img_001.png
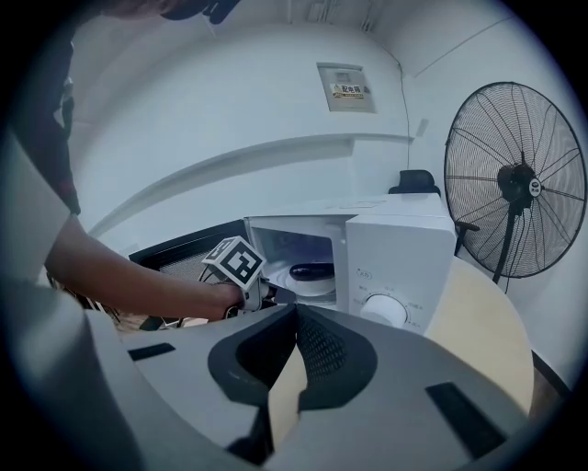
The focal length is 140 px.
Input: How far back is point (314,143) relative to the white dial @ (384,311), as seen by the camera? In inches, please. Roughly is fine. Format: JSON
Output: {"estimate_in": 38}
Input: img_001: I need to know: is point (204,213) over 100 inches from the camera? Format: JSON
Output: {"estimate": false}
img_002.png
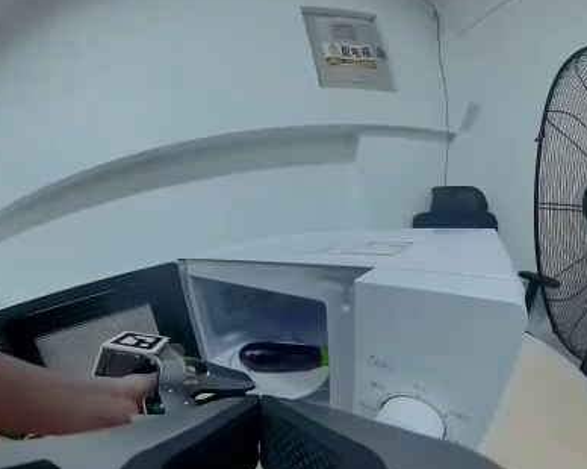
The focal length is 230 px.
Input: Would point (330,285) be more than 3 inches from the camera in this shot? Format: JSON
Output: {"estimate": true}
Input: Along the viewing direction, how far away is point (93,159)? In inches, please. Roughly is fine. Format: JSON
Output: {"estimate_in": 34}
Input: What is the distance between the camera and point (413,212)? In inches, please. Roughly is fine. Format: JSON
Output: {"estimate_in": 52}
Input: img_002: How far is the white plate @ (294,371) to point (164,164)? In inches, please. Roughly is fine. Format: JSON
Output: {"estimate_in": 46}
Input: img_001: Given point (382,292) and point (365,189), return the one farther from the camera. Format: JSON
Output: {"estimate": "point (365,189)"}
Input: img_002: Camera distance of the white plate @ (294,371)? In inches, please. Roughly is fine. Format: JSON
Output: {"estimate_in": 12}
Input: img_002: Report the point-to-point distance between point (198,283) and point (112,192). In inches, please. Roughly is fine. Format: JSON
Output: {"estimate_in": 42}
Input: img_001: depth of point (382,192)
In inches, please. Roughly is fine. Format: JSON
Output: {"estimate_in": 45}
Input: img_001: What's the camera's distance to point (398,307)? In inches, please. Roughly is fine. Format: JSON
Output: {"estimate_in": 4}
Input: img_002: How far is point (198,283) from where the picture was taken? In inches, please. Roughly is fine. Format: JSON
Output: {"estimate_in": 15}
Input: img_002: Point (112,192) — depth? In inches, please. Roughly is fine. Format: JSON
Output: {"estimate_in": 40}
